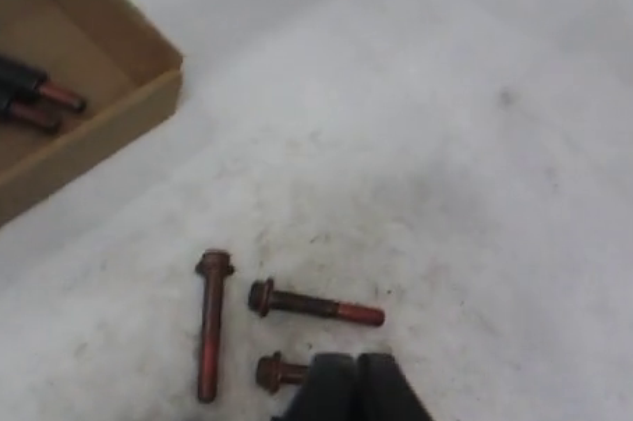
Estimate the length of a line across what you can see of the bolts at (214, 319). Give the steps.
True size ≈ 7.3 cm
Edges: (214, 250), (214, 399)
Size in pixels = 399 − 250 = 149 px
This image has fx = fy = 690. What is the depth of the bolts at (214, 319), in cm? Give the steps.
Depth = focal length × true size / size in pixels = 690 × 7.3 / 149 = 33.8 cm
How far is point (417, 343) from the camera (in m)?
0.372
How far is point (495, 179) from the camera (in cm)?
44.0
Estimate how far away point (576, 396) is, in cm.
38.0
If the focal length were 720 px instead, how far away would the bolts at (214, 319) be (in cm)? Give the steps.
Depth = focal length × true size / size in pixels = 720 × 7.3 / 149 = 35.3 cm
